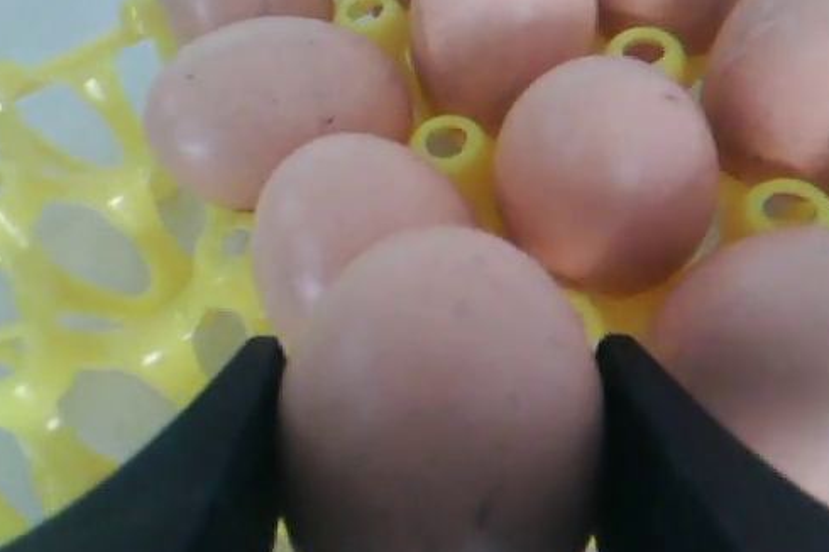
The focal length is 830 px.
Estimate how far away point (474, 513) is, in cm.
8.9
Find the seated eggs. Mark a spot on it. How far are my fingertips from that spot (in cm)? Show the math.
Where the fingertips would meet: pixel (441, 397), depth ≈ 12.0 cm
Seated eggs: pixel (604, 168), depth ≈ 14.3 cm
Forward = object depth − fingertip depth = 14.3 − 12.0 = 2.3 cm
Right of the fingertips ≈ 2.8 cm
Down from the fingertips ≈ -3.3 cm
Straight-line distance = √(forward² + right² + down²) = √(2.3² + 2.8² + (-3.3)²) = 4.9 cm
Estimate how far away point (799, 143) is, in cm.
16.0
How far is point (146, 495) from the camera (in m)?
0.077
